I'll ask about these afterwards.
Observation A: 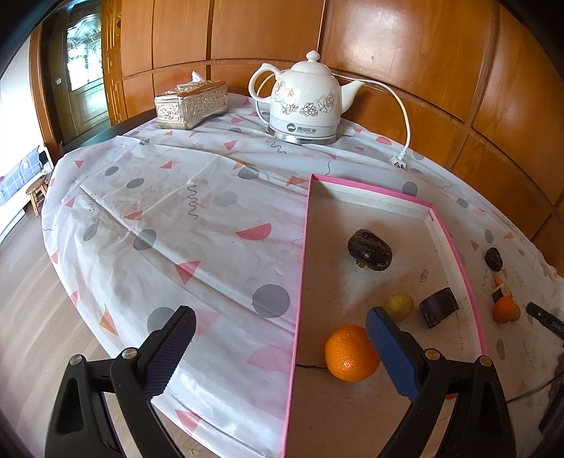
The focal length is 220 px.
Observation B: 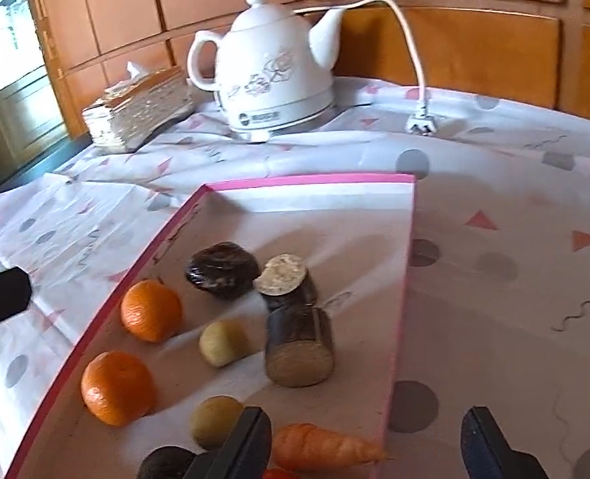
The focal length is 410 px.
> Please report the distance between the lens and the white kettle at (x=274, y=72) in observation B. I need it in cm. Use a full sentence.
The camera sees the white kettle at (x=274, y=72) in observation B at a depth of 46.7 centimetres.
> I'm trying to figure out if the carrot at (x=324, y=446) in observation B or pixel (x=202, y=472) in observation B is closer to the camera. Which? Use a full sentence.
Of the carrot at (x=324, y=446) in observation B and pixel (x=202, y=472) in observation B, nearest the camera position is pixel (x=202, y=472) in observation B.
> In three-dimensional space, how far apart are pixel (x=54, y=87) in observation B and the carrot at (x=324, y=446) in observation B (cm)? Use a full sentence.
In the real scene, pixel (x=54, y=87) in observation B and the carrot at (x=324, y=446) in observation B are separated by 306.0 centimetres, point to point.
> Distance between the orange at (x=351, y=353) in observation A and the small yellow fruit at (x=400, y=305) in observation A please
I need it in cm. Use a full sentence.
Taking depth into account, the orange at (x=351, y=353) in observation A and the small yellow fruit at (x=400, y=305) in observation A are 7.0 centimetres apart.
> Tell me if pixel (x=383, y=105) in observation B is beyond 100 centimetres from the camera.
nope
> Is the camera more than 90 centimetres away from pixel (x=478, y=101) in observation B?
nope
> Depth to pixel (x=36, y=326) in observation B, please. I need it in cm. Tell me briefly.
Pixel (x=36, y=326) in observation B sits 30.6 centimetres from the camera.
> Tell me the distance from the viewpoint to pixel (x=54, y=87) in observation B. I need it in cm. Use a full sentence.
Pixel (x=54, y=87) in observation B is at a depth of 238.6 centimetres.
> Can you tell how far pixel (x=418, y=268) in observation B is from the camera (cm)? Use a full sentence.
The estimated depth of pixel (x=418, y=268) in observation B from the camera is 26.2 centimetres.
